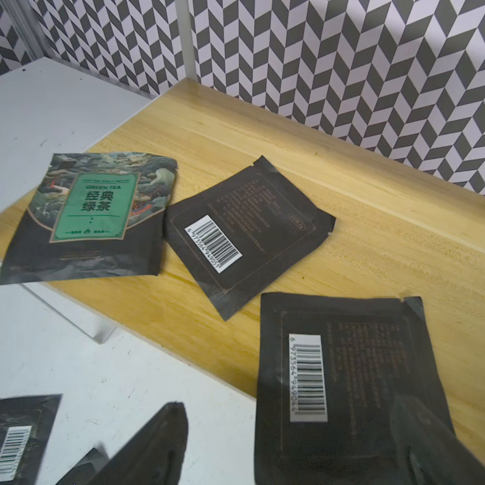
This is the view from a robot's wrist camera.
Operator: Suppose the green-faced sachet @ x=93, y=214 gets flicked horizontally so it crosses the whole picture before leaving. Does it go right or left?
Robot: Right.
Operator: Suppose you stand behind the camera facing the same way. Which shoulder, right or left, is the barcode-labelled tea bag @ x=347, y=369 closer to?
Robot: Right.
